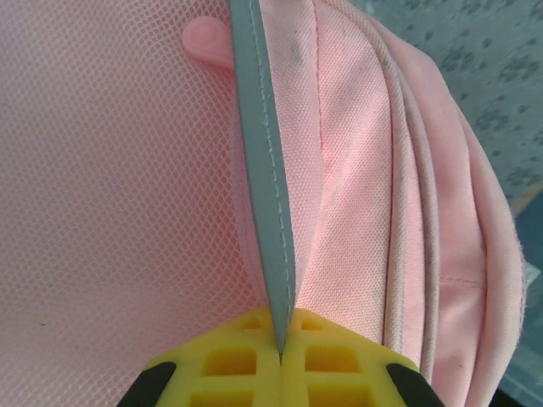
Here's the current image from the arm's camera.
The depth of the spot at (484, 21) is 475mm.
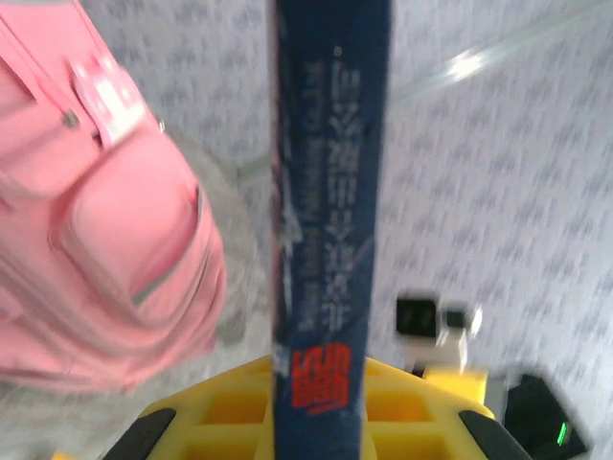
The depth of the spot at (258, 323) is 715mm.
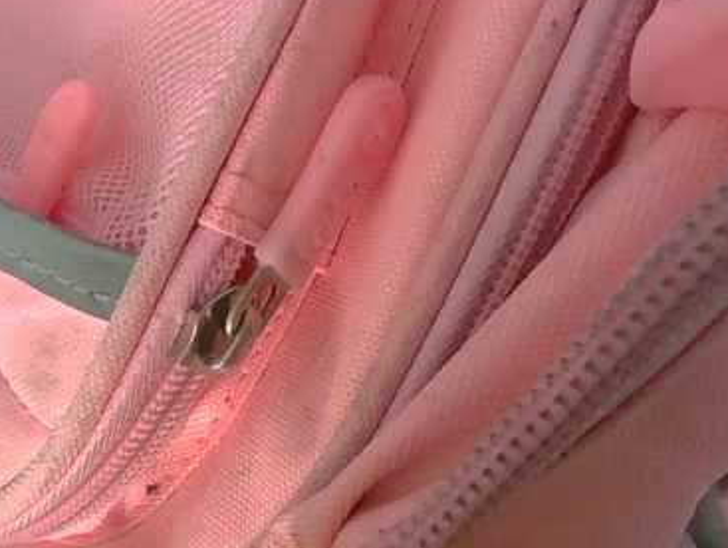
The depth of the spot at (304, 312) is 109mm.
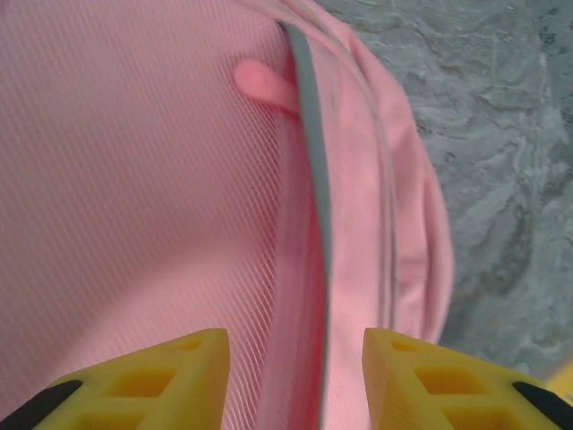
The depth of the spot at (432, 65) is 333mm.
